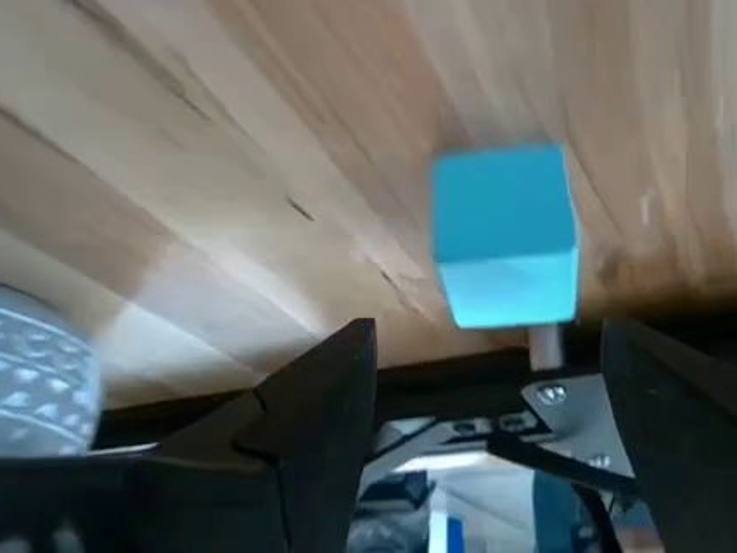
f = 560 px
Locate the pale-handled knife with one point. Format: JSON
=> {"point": null}
Give me the depth of the teal cube. [millimeters] Format: JSON
=> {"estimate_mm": 111}
